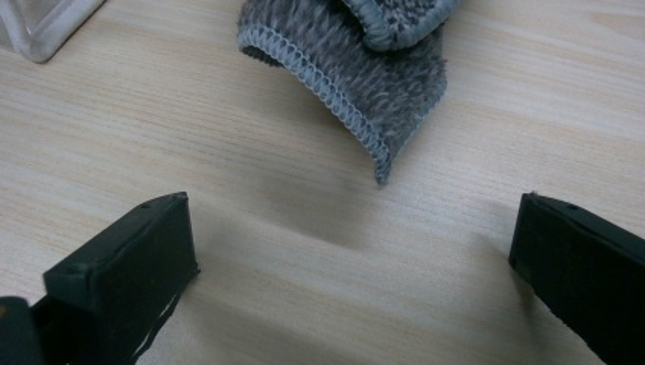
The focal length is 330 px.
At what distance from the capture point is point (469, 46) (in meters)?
0.14

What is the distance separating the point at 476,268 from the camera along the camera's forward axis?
3.84 inches

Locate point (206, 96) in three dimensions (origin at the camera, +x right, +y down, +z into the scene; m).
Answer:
(-0.044, -0.033, 0.126)

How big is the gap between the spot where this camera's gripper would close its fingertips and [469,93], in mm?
64

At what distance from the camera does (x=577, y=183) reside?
110 millimetres

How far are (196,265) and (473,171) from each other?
93mm

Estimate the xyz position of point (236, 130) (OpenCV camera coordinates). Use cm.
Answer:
(-3.1, -1.9, 11.9)

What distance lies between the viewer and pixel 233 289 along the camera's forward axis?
0.10 meters

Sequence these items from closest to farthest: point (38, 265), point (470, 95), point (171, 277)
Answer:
point (171, 277)
point (38, 265)
point (470, 95)

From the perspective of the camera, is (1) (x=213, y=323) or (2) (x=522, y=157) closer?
(1) (x=213, y=323)

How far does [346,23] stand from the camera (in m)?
0.08

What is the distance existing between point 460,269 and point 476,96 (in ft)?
0.22

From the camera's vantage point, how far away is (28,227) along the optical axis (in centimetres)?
10.3

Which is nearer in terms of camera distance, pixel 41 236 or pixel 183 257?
pixel 183 257

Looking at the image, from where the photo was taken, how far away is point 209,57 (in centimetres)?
13.5

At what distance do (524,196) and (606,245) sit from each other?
2.1 centimetres

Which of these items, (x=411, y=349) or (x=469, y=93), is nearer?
(x=411, y=349)

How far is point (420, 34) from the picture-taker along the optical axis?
3.30 inches

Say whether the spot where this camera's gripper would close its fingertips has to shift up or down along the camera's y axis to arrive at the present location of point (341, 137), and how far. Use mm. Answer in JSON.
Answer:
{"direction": "up", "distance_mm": 22}

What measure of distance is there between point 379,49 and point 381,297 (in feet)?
0.22

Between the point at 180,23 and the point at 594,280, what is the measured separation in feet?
0.55

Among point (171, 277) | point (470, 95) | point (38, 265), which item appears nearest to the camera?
point (171, 277)

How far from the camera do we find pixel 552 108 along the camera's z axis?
123 millimetres

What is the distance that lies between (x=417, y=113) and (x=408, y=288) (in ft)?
0.16

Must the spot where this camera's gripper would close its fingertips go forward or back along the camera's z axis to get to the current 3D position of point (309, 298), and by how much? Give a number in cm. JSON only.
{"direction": "back", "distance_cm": 1.9}

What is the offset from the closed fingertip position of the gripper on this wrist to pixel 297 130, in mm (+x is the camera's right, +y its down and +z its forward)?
(-18, -25, 6)

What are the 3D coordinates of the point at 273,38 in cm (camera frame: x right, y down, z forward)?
(-1.1, -3.3, 7.6)
